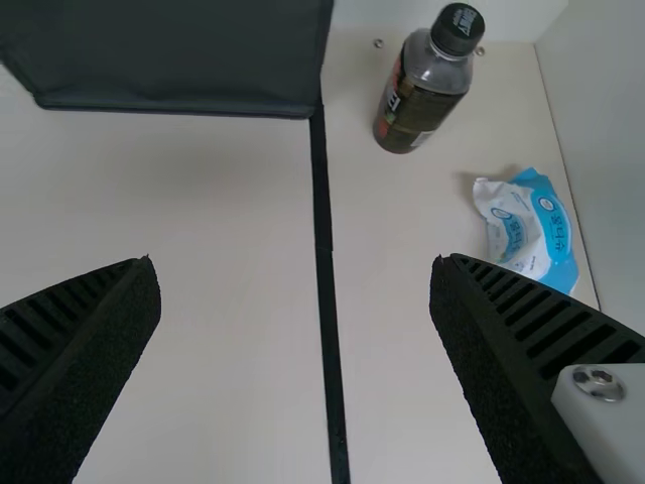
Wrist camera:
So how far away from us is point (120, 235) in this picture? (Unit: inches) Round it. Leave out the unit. 15
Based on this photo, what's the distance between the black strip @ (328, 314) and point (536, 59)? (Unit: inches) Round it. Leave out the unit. 18
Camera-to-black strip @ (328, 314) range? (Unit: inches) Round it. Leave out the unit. 16
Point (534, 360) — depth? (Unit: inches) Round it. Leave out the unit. 3
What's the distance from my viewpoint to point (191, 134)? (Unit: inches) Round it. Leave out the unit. 17
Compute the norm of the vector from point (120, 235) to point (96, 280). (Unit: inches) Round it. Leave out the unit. 13
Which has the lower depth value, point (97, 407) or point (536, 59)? point (97, 407)
